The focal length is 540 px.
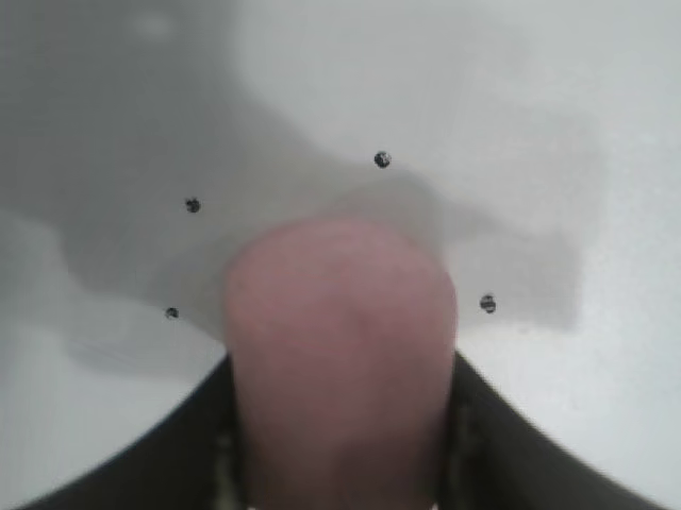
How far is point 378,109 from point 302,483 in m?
0.081

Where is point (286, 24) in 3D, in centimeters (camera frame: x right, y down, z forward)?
(-1.3, -5.0, 12.4)

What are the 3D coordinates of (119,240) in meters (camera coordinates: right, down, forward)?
(-0.054, -0.001, 0.132)

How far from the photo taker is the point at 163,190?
0.130m

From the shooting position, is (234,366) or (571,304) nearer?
(234,366)

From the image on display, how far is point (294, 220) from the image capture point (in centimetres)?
13.1

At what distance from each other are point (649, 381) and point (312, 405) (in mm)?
89

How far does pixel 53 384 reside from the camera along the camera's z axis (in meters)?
0.140

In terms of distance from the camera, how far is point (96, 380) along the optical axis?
139 mm

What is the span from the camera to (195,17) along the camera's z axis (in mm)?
124

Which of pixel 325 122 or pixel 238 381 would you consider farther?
pixel 325 122

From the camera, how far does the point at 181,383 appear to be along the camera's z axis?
13.9cm

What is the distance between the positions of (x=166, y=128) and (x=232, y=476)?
3.08 inches

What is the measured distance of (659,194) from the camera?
12.9cm

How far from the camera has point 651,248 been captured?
13.1 centimetres

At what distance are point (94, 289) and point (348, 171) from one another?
6.9cm

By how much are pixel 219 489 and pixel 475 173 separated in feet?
0.283

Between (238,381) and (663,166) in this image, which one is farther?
(663,166)

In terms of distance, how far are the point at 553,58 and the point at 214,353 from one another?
0.350ft

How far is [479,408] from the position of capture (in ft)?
0.300

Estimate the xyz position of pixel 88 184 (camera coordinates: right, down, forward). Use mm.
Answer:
(-60, -14, 130)
